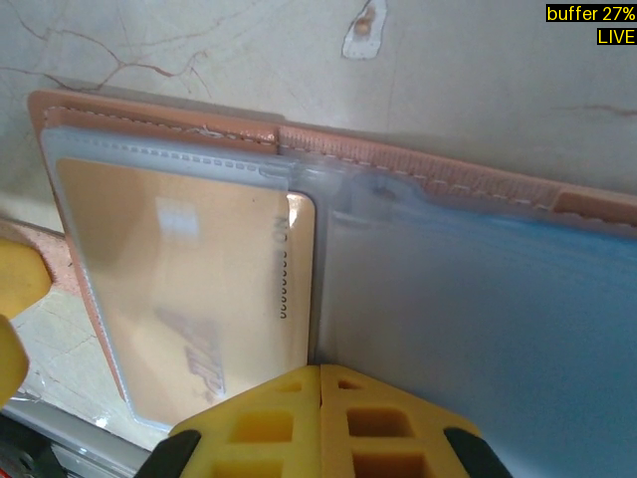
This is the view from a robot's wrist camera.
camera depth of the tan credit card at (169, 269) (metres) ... 0.09
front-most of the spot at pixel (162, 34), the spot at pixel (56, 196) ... spot at pixel (162, 34)
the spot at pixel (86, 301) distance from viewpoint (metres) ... 0.12
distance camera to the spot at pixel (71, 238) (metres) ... 0.10
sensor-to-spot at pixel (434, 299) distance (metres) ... 0.07
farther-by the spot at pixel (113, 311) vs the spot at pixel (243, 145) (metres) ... 0.03
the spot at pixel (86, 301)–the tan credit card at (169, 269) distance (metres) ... 0.05
